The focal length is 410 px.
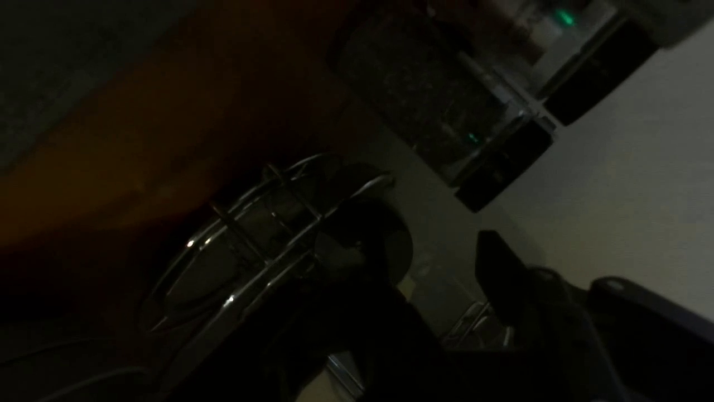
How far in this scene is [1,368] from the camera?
0.351 ft

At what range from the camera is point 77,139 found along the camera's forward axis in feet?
0.357

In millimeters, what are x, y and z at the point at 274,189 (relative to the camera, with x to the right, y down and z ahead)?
(-41, -7, 200)

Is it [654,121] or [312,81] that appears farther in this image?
[654,121]

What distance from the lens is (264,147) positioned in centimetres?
20.0

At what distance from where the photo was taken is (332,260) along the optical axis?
0.566 feet

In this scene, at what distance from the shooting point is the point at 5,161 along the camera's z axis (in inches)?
3.50

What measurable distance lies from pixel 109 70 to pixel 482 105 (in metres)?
0.121

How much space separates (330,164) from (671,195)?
26.6 cm

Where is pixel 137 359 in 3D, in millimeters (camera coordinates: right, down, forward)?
(-87, 62, 161)

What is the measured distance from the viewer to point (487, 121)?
155 mm

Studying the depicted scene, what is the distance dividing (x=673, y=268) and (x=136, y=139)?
374 millimetres

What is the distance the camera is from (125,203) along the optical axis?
0.487ft

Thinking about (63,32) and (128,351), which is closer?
(63,32)

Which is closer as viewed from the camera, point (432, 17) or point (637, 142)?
point (432, 17)

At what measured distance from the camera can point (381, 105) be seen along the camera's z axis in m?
0.171

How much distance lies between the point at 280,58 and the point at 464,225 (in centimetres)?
21.2
